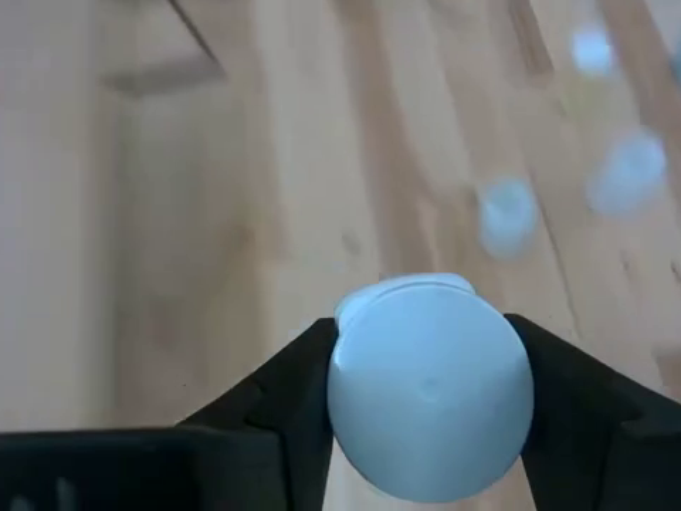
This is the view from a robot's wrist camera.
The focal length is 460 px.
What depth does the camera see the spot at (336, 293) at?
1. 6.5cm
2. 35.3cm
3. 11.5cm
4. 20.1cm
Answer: 2. 35.3cm
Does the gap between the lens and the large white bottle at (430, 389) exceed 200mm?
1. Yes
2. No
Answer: 2. No
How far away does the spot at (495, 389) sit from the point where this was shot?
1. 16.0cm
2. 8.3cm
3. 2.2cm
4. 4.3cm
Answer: 2. 8.3cm
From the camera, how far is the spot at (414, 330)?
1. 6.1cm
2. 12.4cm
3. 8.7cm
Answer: 3. 8.7cm
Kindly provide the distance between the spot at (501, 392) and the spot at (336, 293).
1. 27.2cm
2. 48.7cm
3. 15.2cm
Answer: 1. 27.2cm
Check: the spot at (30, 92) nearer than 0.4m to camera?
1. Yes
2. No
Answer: 2. No
